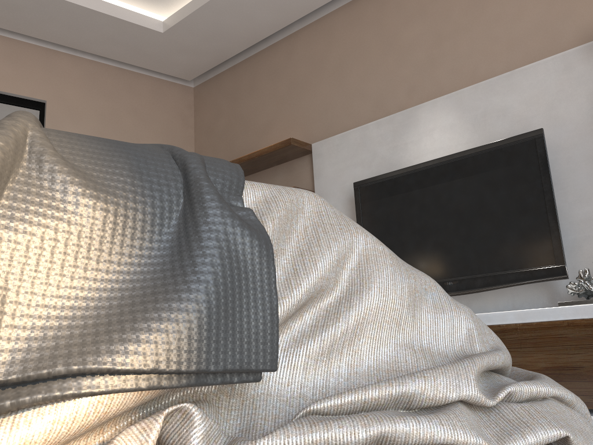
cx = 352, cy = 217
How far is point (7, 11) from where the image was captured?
10.6ft

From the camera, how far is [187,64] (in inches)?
159

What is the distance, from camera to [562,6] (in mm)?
2537

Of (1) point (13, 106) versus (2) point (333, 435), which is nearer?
(2) point (333, 435)

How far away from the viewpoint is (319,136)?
3.43 m

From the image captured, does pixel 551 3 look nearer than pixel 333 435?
No

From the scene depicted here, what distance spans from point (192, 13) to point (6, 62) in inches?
51.9

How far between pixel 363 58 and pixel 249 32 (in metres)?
0.95

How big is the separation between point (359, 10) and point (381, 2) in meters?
0.18

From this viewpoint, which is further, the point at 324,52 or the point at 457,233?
the point at 324,52

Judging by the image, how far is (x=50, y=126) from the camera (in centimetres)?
356

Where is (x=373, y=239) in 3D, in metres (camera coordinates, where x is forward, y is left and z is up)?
(0.65, -0.03, -0.03)

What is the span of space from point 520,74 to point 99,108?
9.90ft

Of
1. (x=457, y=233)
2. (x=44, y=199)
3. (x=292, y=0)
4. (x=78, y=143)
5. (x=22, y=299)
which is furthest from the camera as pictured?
(x=292, y=0)

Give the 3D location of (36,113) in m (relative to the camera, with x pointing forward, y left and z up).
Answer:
(3.57, 2.22, 0.73)

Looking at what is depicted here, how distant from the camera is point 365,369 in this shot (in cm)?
55

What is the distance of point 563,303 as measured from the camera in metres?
1.99

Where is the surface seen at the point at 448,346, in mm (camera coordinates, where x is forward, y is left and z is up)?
(620, -117, -157)

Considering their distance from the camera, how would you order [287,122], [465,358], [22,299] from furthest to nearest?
[287,122], [465,358], [22,299]

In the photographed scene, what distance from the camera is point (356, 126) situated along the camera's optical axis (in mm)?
3247

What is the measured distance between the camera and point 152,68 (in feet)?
13.3

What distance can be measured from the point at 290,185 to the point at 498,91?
5.08 ft

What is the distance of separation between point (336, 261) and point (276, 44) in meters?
3.53
